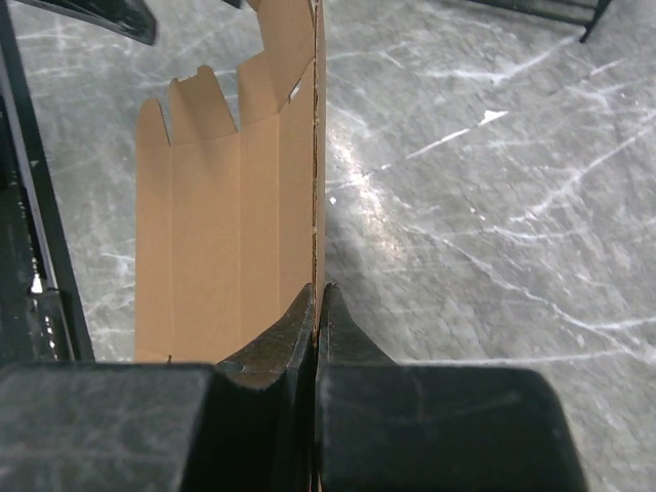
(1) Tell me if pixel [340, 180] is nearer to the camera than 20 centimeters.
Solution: No.
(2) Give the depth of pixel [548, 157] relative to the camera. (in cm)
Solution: 34.7
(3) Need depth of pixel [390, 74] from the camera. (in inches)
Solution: 15.1
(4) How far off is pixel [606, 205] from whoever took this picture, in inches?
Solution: 13.1
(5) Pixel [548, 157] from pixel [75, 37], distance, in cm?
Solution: 51.1
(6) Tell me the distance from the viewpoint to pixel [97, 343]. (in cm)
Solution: 36.5
